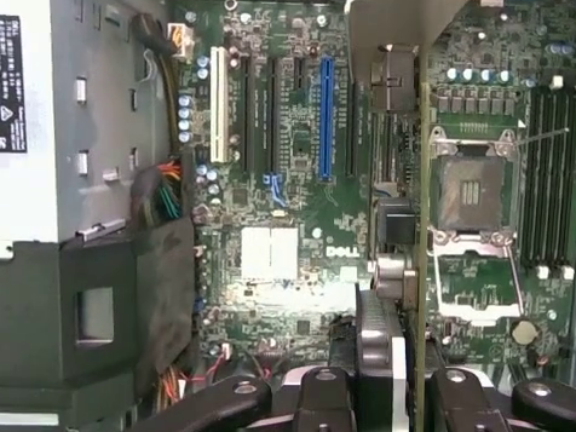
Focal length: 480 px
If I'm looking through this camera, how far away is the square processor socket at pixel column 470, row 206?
37.8 cm
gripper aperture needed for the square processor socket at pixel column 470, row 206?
4.8 cm
